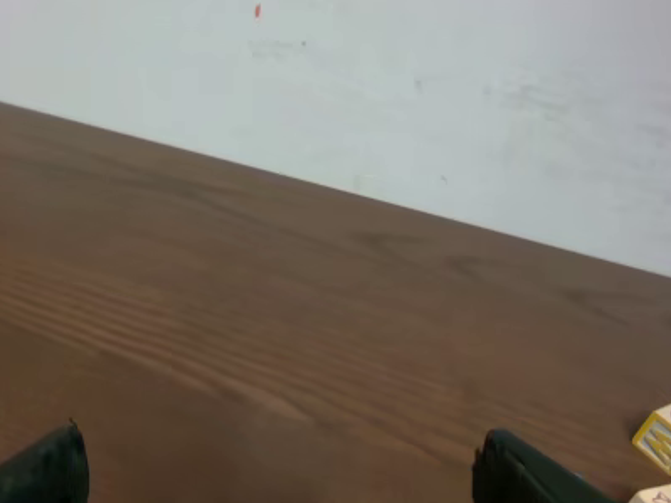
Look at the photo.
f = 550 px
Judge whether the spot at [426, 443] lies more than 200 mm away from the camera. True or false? True
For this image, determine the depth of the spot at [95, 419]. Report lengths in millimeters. Roughly 285 mm from the viewpoint.
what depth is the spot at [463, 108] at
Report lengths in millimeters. I'd estimate 562 mm.
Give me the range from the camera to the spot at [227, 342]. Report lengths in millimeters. 364 mm from the camera.
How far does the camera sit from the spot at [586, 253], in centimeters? That's 61.2 cm.
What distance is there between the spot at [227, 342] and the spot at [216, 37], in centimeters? Straight line: 35.6 cm.
